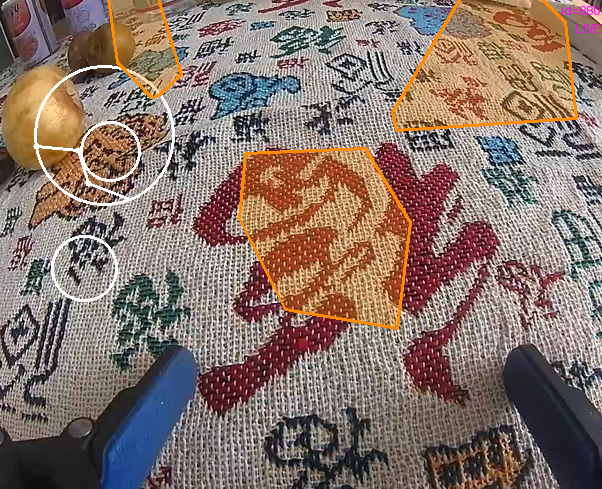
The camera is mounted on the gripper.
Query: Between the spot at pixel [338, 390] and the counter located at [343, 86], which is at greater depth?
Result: The counter located at [343, 86]
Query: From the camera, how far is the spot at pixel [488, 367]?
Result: 10.3 cm
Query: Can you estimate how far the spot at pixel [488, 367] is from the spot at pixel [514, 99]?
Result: 16.9 cm
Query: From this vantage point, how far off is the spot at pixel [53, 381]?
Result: 11.6 cm
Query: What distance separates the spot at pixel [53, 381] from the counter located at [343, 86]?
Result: 22.1 cm
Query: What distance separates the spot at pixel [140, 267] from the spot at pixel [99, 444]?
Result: 9.2 cm
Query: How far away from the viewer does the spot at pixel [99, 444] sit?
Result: 6.1 cm
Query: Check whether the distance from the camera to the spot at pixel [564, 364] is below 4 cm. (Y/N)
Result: N
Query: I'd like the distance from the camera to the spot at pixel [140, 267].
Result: 14.4 cm
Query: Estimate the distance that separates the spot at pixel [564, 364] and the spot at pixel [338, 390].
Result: 8.0 cm
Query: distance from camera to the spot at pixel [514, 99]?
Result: 18.4 cm
